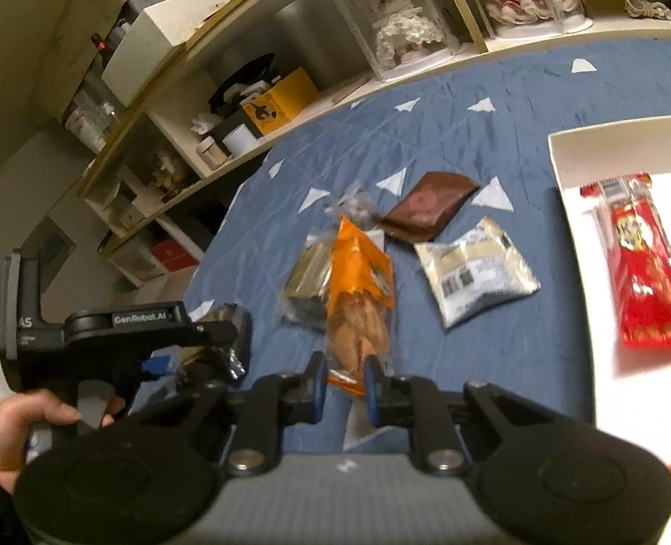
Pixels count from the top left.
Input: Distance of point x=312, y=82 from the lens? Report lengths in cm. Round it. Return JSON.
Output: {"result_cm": 80}
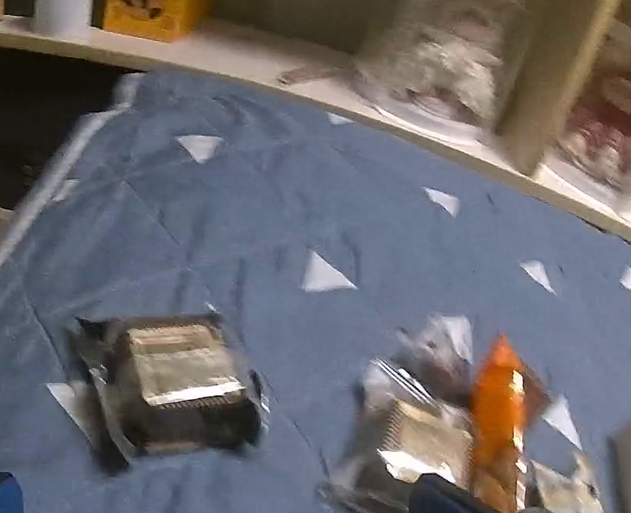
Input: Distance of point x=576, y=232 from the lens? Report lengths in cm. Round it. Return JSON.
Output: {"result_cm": 60}
